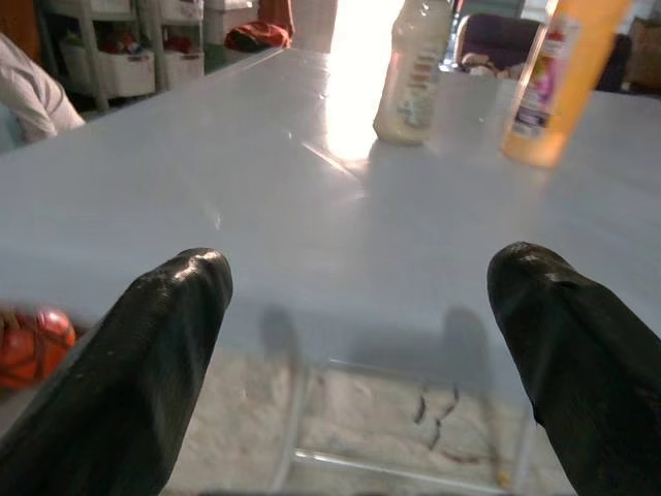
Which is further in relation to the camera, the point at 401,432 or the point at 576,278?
the point at 401,432

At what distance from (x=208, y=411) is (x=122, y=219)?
0.87 meters

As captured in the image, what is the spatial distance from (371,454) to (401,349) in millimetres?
859

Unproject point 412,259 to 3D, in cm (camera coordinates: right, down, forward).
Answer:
(4.0, 0.7, 21.5)

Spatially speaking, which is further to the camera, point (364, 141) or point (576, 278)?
point (364, 141)

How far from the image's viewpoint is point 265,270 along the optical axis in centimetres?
19.4

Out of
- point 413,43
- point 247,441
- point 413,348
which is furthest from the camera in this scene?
point 247,441

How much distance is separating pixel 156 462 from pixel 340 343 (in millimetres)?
113

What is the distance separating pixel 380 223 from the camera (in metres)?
0.24

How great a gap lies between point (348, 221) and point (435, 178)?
10.9 cm

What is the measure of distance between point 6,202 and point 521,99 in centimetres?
37.7

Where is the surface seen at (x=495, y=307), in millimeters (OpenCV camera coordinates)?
(37, 14, 98)

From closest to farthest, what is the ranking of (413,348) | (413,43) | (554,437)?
(554,437)
(413,348)
(413,43)

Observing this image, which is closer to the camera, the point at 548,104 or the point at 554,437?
the point at 554,437

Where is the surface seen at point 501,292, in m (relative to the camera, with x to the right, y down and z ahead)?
(0.037, 0.010, 0.093)

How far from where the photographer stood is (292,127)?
391mm

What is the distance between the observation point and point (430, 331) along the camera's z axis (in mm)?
174

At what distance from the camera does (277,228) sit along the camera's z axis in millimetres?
226

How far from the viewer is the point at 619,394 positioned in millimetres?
61

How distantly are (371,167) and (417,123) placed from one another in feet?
0.21

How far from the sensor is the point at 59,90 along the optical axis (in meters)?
0.86

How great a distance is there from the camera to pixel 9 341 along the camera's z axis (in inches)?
33.81

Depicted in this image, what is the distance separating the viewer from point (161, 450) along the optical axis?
2.68 inches
